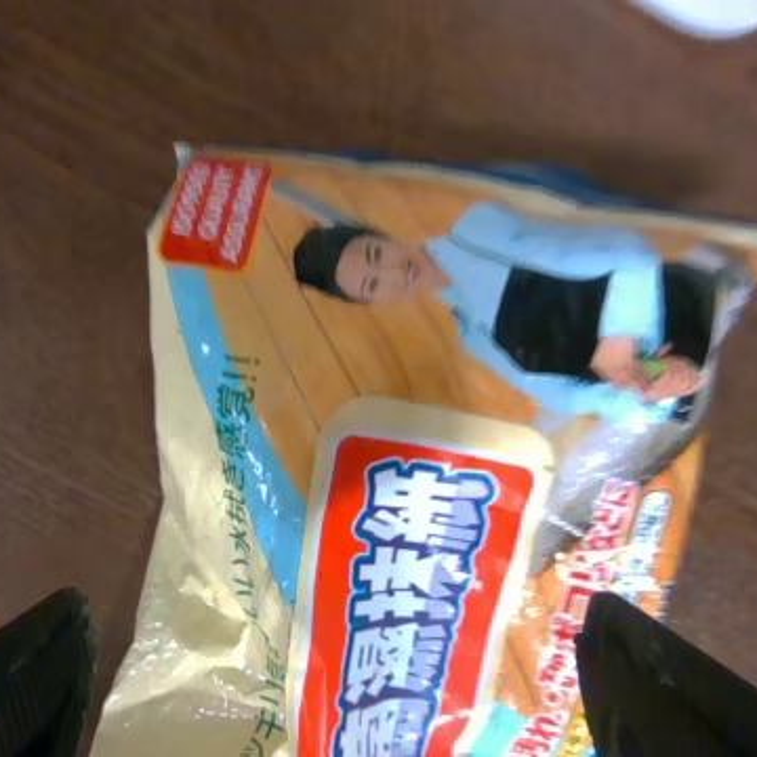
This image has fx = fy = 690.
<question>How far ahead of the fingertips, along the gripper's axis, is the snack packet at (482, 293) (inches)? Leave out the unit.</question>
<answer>1.8</answer>
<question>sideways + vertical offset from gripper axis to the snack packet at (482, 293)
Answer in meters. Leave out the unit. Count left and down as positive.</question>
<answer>[-0.026, -0.034]</answer>
